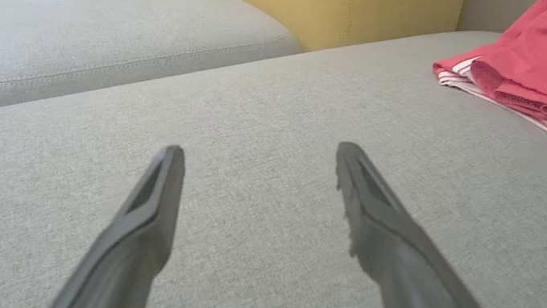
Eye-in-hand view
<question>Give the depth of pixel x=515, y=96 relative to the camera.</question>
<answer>Approximately 361 mm.</answer>
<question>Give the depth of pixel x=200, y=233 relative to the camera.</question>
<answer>Approximately 230 mm.</answer>
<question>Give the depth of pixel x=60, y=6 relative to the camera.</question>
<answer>Approximately 695 mm.</answer>
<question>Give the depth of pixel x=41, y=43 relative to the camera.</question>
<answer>Approximately 569 mm.</answer>
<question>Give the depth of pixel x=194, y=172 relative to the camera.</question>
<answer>Approximately 272 mm.</answer>
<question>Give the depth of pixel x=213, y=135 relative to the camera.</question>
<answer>Approximately 313 mm.</answer>
